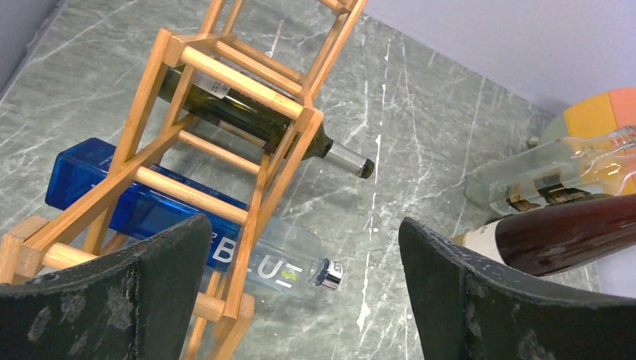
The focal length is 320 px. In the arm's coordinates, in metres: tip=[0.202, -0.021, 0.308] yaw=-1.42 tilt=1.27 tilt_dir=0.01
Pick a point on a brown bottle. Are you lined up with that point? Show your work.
Brown bottle: at (557, 249)
Going straight down, the gripper lands at: (250, 250)
Gap right in the picture ≈ 0.273 m
Gap up in the picture ≈ 0.011 m
Picture right, in the arm's axes = (cos(yaw), sin(yaw)) = (cos(-1.42), sin(-1.42)) = (0.150, -0.989)
Picture up, in the arm's axes = (-sin(yaw), cos(yaw)) = (0.989, 0.150)
Move = gap right × picture right + gap up × picture up = 0.273 × (0.150, -0.989) + 0.011 × (0.989, 0.150) = (0.052, -0.268) m
New position = tip + move = (0.202, -0.021) + (0.052, -0.268) = (0.254, -0.289) m
Distance to move = √(0.052² + (-0.268)²) = 0.273 m
Lined up (within 0.02 m)? 0.273 ≥ 0.02, so no
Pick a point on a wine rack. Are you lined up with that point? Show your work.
Wine rack: at (36, 247)
Going straight down, the gripper lands at: (250, 250)
Gap right in the picture ≈ -0.117 m
Gap up in the picture ≈ -0.012 m
Picture right, in the arm's axes = (cos(yaw), sin(yaw)) = (cos(-1.42), sin(-1.42)) = (0.150, -0.989)
Picture up, in the arm's axes = (-sin(yaw), cos(yaw)) = (0.989, 0.150)
Move = gap right × picture right + gap up × picture up = -0.117 × (0.150, -0.989) + (-0.012) × (0.989, 0.150) = (-0.029, 0.114) m
New position = tip + move = (0.202, -0.021) + (-0.029, 0.114) = (0.173, 0.093) m
Distance to move = √((-0.029)² + 0.114²) = 0.118 m
Lined up (within 0.02 m)? 0.118 ≥ 0.02, so no
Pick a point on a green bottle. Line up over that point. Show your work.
Green bottle: at (228, 109)
Going straight down, the gripper lands at: (250, 250)
Gap right in the picture ≈ -0.017 m
Gap up in the picture ≈ 0.172 m
Picture right, in the arm's axes = (cos(yaw), sin(yaw)) = (cos(-1.42), sin(-1.42)) = (0.150, -0.989)
Picture up, in the arm's axes = (-sin(yaw), cos(yaw)) = (0.989, 0.150)
Move = gap right × picture right + gap up × picture up = -0.017 × (0.150, -0.989) + 0.172 × (0.989, 0.150) = (0.168, 0.043) m
New position = tip + move = (0.202, -0.021) + (0.168, 0.043) = (0.370, 0.022) m
Distance to move = √(0.168² + 0.043²) = 0.173 m
Lined up to begin with (within 0.02 m)? 0.173 ≥ 0.02, so no
